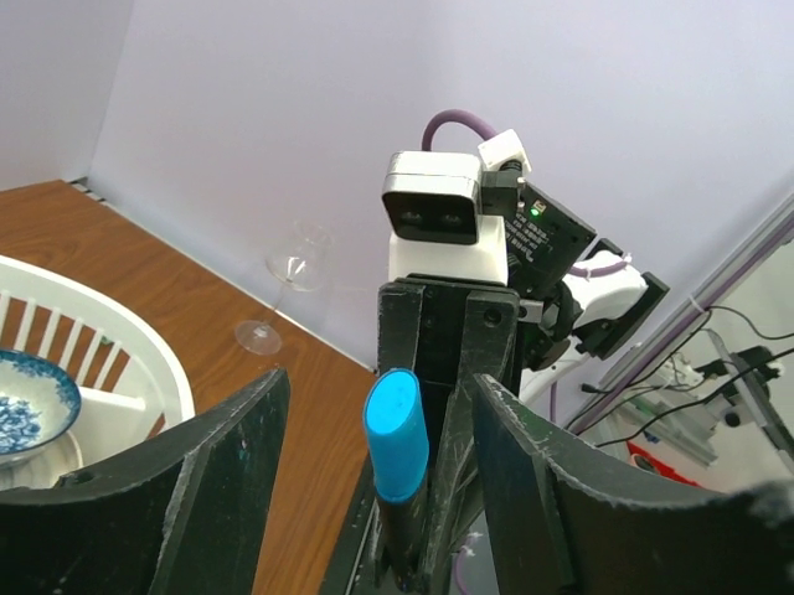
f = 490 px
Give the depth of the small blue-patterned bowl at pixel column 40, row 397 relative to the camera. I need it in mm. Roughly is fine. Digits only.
443
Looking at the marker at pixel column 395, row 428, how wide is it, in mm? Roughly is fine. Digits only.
16
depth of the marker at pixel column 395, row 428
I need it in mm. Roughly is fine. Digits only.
135
